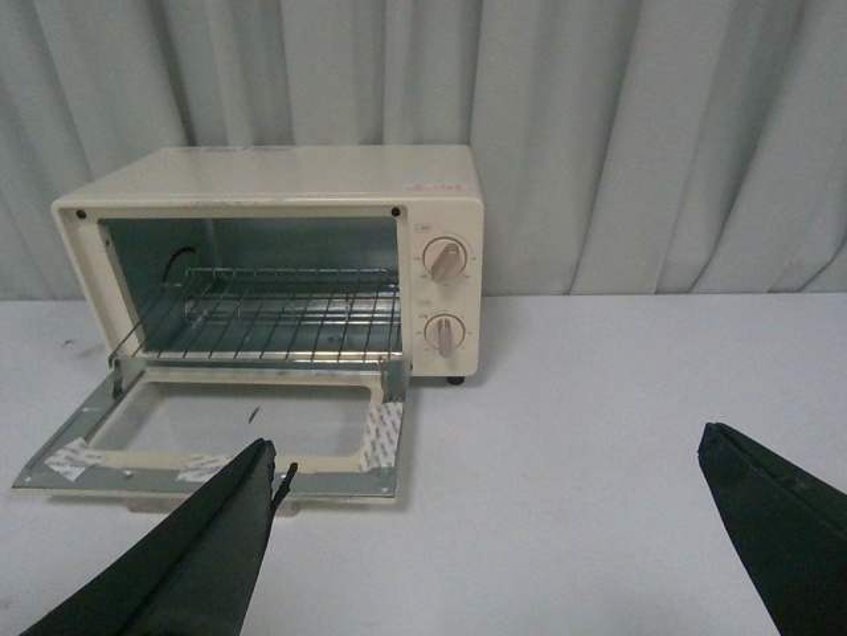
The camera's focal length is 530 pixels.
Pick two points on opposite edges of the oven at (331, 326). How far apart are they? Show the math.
True span ≈ 34.3 cm
Endpoints: (99, 328), (478, 325)
Span in pixels = √((478 − 99)² + (328 − 325)²) = 379 px
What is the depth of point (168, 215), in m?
0.428
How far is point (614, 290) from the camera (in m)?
0.667
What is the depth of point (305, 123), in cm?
56.7
